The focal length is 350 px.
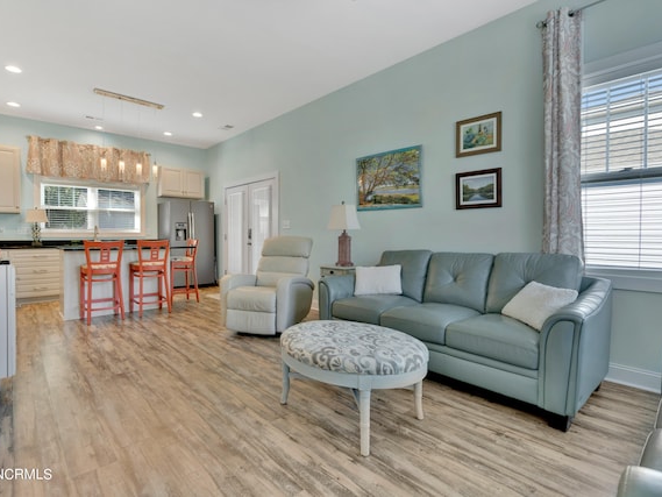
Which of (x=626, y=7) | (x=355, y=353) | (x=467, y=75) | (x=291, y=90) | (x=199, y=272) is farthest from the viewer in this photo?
(x=199, y=272)

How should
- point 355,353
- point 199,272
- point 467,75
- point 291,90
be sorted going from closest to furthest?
point 355,353
point 467,75
point 291,90
point 199,272

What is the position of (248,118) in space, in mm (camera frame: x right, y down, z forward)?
(-1348, -2111, 5591)

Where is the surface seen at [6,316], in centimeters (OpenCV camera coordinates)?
(-209, 44, 217)

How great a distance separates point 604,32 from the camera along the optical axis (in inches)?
102

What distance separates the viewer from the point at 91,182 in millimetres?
6147

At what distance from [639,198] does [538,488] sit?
2.15 m

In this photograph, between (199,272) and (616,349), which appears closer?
(616,349)

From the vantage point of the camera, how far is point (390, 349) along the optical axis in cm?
185

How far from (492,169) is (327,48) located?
202 centimetres

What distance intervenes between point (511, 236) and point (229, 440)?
2643 millimetres

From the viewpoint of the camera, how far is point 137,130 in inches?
242

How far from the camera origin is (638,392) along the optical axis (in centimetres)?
241

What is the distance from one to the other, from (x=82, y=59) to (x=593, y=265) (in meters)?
5.19

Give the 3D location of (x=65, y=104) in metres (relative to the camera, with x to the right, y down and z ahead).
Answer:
(-3.78, -2.05, 4.82)

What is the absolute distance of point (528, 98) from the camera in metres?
2.90

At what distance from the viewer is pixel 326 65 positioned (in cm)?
390

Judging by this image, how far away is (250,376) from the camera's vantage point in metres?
2.61

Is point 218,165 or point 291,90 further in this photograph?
point 218,165

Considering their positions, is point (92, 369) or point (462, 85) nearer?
point (92, 369)

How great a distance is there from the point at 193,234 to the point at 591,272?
608cm

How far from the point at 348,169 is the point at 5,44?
12.2 ft

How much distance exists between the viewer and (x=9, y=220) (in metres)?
5.33
